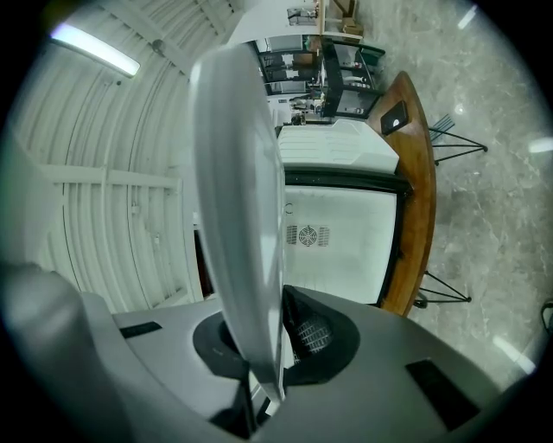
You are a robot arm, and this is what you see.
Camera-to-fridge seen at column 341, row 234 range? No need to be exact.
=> 55 centimetres
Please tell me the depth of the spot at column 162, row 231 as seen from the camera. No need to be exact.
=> 145 centimetres
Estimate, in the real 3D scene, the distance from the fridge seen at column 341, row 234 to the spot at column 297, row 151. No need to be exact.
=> 39 centimetres
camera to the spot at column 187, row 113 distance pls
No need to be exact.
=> 138 centimetres
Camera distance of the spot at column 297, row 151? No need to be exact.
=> 40 centimetres
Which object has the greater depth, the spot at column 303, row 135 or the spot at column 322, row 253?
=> the spot at column 322, row 253
